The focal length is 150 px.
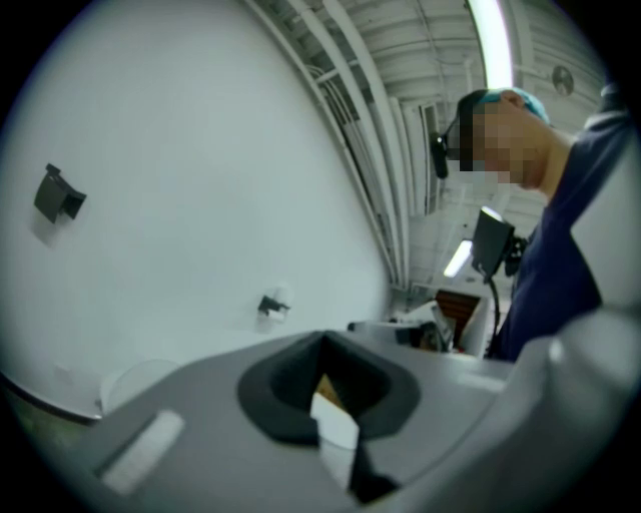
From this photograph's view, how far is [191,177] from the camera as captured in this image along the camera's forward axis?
18.13 inches

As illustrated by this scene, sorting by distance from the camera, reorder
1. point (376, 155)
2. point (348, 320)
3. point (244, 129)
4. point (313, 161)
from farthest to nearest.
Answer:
point (348, 320), point (376, 155), point (313, 161), point (244, 129)

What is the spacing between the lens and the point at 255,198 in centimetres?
71.6

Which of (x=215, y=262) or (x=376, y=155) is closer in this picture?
(x=215, y=262)

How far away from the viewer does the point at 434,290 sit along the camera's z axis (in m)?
3.232

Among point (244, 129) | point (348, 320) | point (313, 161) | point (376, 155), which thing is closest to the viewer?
point (244, 129)

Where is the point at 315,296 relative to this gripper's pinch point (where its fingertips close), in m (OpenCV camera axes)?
(-0.050, 0.279, 1.123)

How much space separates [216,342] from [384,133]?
1.832 m

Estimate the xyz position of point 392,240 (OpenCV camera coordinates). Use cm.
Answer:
(115.6, -24.9, 232.1)

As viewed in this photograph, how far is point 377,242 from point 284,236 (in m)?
1.845

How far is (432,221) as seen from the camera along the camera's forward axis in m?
1.884

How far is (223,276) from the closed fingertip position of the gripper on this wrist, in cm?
70.6

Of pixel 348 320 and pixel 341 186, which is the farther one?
pixel 348 320

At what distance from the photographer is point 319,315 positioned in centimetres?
132.6

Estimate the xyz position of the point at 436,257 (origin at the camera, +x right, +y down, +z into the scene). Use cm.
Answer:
(216.9, 1.5, 245.1)

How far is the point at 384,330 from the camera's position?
0.149 meters

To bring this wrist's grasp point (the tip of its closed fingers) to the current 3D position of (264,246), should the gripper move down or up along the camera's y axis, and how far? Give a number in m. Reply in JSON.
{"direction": "up", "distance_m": 0.104}

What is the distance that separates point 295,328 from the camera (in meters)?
1.090

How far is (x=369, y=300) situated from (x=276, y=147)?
2434mm

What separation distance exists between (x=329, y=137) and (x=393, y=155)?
0.564 metres

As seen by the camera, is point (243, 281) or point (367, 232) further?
point (367, 232)

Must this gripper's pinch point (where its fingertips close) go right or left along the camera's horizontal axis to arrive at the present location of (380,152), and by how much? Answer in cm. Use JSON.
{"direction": "right", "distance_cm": 49.7}

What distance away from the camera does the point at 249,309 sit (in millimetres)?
768

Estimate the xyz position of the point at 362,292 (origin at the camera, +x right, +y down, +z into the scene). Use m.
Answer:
(0.586, 0.513, 2.088)

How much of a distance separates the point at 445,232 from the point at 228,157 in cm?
268.6

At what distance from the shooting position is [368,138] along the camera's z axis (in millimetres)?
1023

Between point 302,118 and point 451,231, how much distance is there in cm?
210.0
